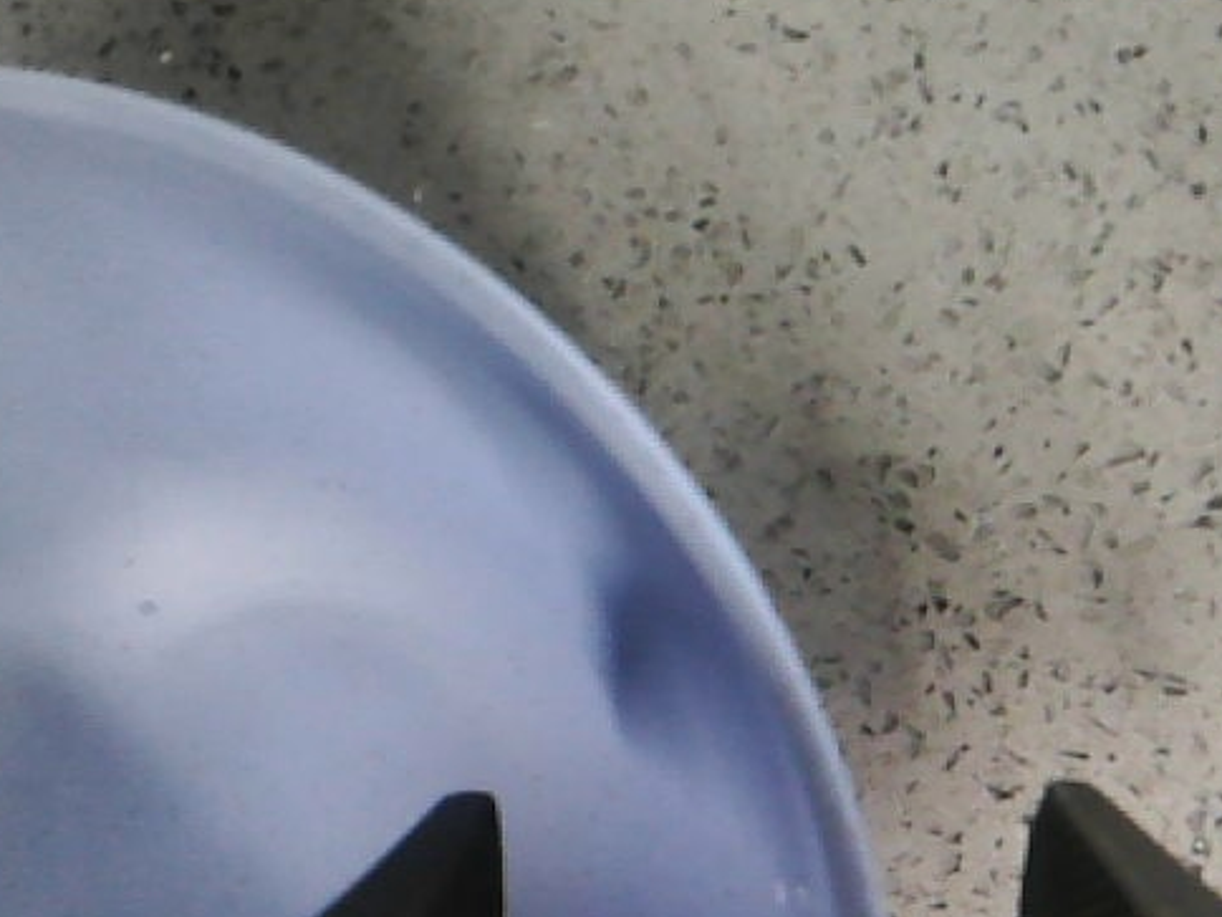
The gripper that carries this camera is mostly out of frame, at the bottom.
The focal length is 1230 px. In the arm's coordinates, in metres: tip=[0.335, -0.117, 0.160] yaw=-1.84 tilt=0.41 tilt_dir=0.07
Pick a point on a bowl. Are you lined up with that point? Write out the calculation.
Bowl: pixel (266, 592)
Going straight down, the gripper lands at: (791, 870)
Gap right in the picture: about -0.070 m
Gap up in the picture: about 0.028 m
Picture right, in the arm's axes = (cos(yaw), sin(yaw)) = (cos(-1.84), sin(-1.84)) = (-0.266, -0.964)
Picture up, in the arm's axes = (-sin(yaw), cos(yaw)) = (0.964, -0.266)
Move = gap right * picture right + gap up * picture up = -0.070 * (-0.266, -0.964) + 0.028 * (0.964, -0.266) = (0.046, 0.060) m
Target = tip + move = (0.335, -0.117) + (0.046, 0.060) = (0.381, -0.057) m
Distance to move = sqrt(0.046^2 + 0.060^2) = 0.076 m
Lined up (within 0.02 m)? 0.076 >= 0.02, so no
